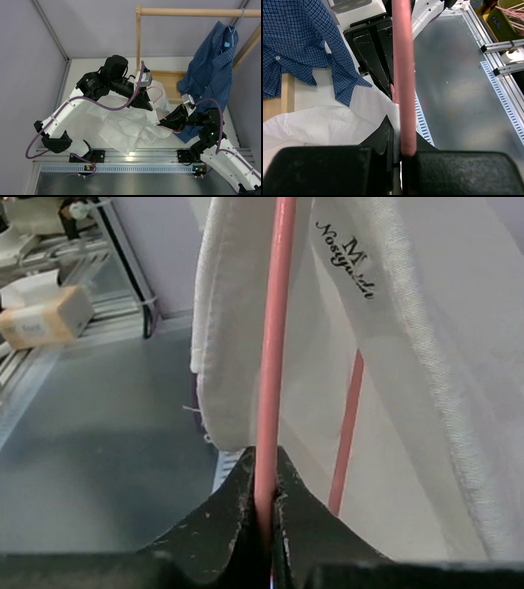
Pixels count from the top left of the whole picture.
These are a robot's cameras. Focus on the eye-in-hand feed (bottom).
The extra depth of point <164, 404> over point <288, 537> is 631 mm.
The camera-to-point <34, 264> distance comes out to 1267 mm.
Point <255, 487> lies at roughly 113 mm from the camera.
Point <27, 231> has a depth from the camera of 1320 mm.
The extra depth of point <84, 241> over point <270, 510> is 1173 mm.
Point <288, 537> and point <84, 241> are 1330 mm apart.
